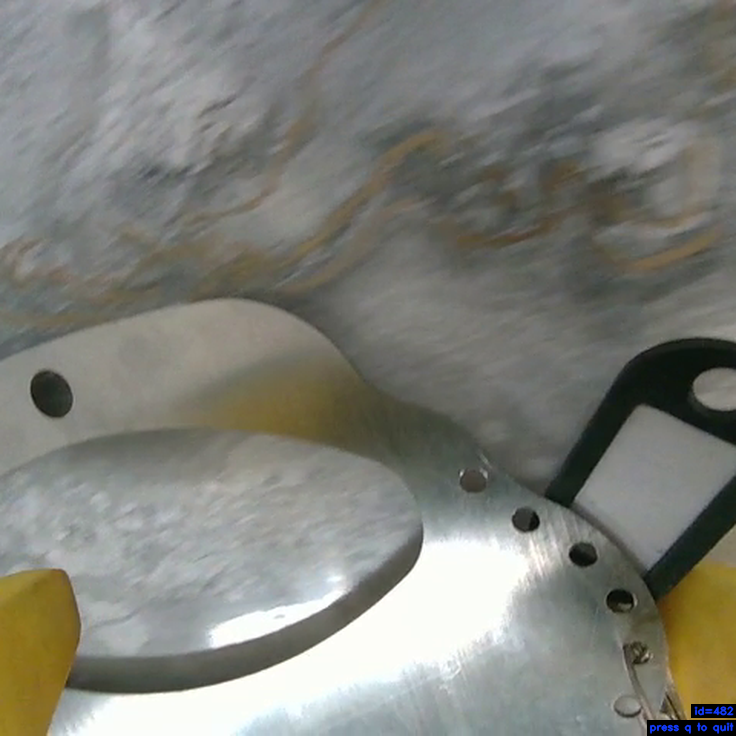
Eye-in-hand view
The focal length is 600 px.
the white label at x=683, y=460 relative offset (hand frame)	44 millimeters to the right, 25 millimeters up, 0 millimeters back
